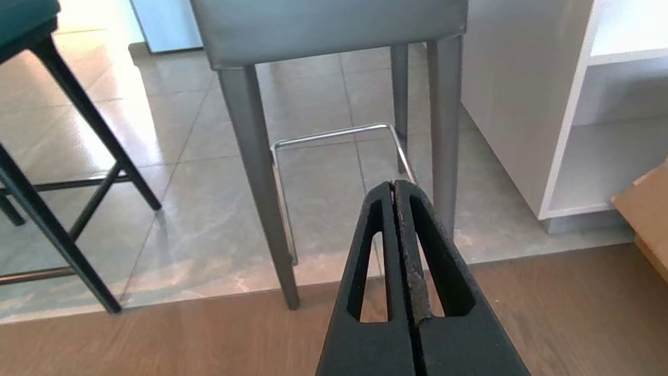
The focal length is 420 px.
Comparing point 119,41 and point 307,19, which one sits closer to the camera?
point 307,19

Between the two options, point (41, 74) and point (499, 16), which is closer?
point (499, 16)

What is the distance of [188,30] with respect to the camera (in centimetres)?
229.1

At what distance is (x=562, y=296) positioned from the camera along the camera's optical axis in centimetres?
84.8

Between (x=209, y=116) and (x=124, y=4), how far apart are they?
1.020 m

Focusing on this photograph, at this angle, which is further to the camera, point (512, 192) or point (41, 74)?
point (41, 74)

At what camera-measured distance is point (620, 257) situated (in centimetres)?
90.6

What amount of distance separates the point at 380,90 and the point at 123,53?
1580 millimetres

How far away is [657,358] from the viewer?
28.22 inches

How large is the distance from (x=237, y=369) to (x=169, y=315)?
0.230 meters

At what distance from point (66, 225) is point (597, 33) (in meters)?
1.405

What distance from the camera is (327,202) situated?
119.0 centimetres

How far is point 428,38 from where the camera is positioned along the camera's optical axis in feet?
2.041

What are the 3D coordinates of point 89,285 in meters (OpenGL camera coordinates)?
(-0.521, -0.209, -0.915)

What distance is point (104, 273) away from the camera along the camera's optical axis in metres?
1.073

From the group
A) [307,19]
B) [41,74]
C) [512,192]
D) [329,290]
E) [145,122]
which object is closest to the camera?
[307,19]

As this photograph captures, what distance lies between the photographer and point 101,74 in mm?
2242

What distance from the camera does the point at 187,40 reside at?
2.327 metres

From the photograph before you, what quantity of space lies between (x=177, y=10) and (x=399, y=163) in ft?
5.300

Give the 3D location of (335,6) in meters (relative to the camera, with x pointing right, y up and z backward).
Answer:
(0.005, 0.246, -0.578)

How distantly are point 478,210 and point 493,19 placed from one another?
1.579ft

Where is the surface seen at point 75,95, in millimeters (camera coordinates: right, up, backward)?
(-585, 210, -995)

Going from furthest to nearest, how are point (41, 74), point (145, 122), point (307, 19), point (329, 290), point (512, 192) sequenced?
point (41, 74)
point (145, 122)
point (512, 192)
point (329, 290)
point (307, 19)
